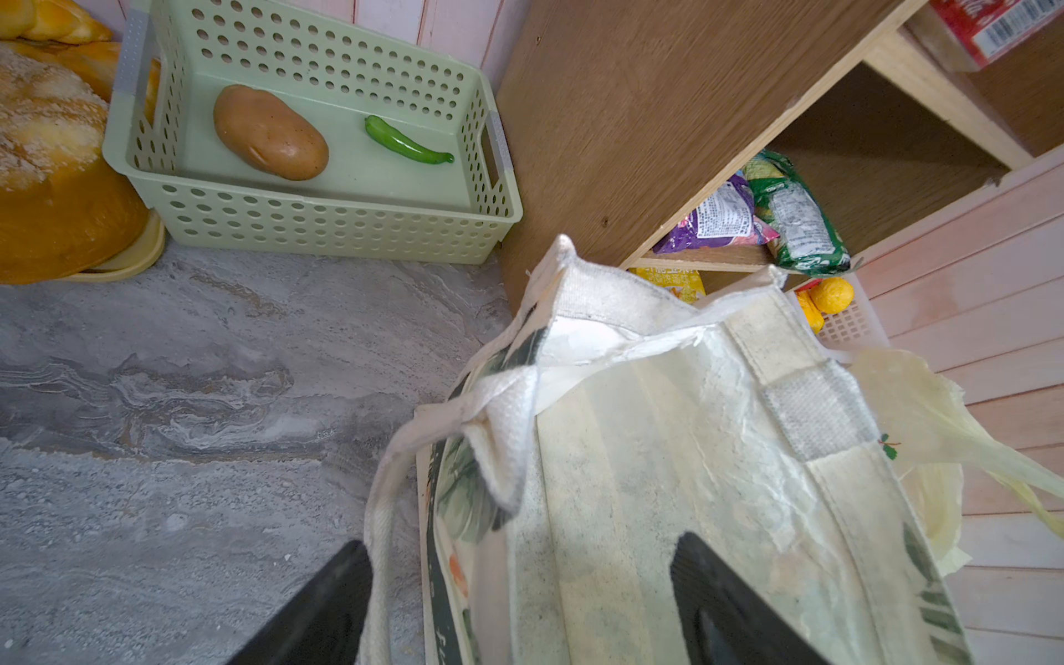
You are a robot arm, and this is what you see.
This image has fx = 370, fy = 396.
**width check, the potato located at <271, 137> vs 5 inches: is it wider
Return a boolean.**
False

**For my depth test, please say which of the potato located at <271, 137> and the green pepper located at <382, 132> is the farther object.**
green pepper

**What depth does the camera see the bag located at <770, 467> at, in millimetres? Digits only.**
185

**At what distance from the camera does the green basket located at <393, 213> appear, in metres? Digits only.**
0.313

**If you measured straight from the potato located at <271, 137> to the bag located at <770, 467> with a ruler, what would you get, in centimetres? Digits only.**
43.0

